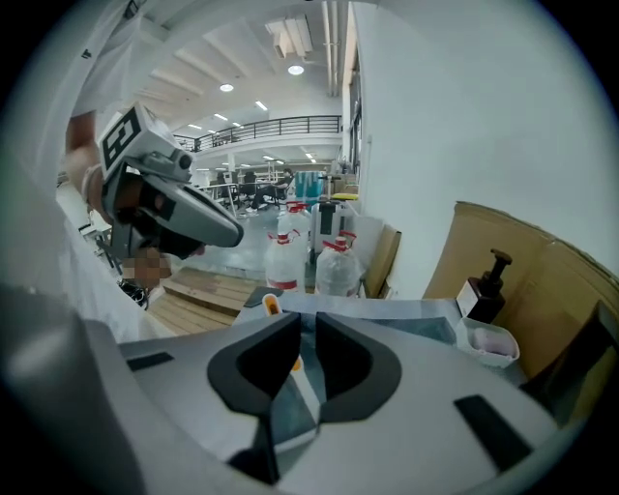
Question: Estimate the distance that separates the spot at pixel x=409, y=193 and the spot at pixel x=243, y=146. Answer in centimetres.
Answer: 684.0

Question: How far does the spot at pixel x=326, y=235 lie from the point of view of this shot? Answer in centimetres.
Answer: 118.9

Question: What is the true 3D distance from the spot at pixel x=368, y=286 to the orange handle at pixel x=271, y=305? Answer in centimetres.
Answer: 91.7

